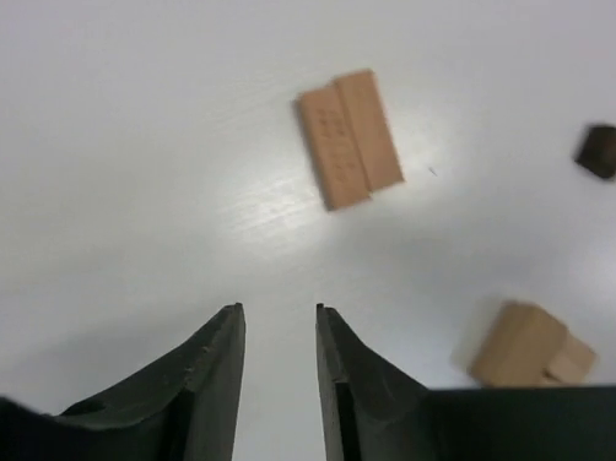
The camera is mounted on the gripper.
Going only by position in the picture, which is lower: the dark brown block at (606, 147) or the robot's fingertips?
The robot's fingertips are lower in the picture.
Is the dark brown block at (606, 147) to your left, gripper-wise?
No
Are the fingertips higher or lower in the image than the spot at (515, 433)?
In the image, the fingertips appear higher than the spot at (515, 433).
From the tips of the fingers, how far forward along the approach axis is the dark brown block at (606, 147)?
It's 18.8 cm.
